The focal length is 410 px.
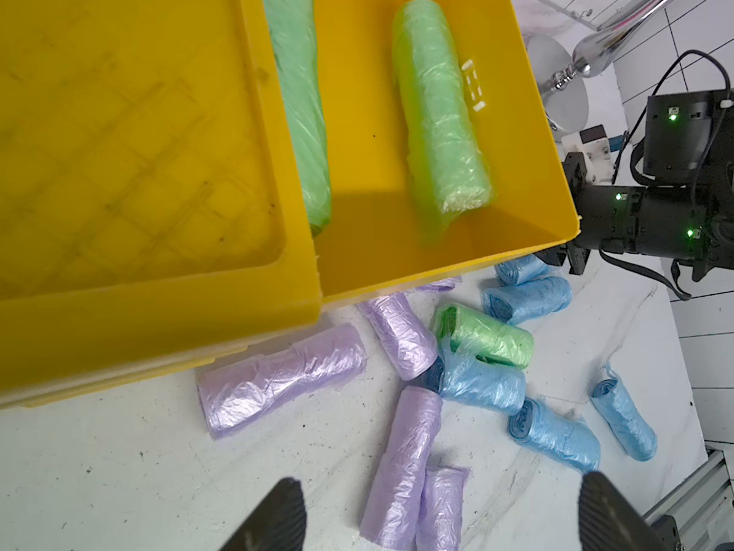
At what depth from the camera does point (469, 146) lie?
0.661ft

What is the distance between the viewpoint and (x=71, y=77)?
0.302 feet

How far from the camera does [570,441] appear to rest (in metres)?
0.407

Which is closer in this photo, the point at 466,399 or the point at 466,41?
the point at 466,41

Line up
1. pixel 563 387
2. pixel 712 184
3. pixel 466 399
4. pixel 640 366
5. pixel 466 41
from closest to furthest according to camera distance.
pixel 466 41
pixel 712 184
pixel 466 399
pixel 563 387
pixel 640 366

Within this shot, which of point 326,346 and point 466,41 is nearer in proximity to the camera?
point 466,41

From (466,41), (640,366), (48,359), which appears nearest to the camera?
(48,359)

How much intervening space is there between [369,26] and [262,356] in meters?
0.206

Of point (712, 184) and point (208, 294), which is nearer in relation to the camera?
point (208, 294)

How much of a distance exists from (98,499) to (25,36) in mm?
250

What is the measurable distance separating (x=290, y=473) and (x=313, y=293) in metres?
0.247

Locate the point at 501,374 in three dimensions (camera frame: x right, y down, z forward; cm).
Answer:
(12.8, 8.6, 37.6)

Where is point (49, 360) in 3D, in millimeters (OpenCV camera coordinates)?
(-54, 13, 82)

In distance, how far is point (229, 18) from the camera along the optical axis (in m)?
0.110

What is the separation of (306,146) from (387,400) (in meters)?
0.256

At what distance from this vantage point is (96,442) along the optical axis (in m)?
0.268

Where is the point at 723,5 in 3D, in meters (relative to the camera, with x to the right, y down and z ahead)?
(0.569, -0.405, 0.563)

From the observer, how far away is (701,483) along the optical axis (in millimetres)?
558

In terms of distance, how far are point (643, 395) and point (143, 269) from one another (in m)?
0.640

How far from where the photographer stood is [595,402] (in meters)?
0.472

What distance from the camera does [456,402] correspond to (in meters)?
0.391

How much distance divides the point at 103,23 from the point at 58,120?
24 mm

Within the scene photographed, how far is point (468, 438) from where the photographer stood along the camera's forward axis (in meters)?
0.390
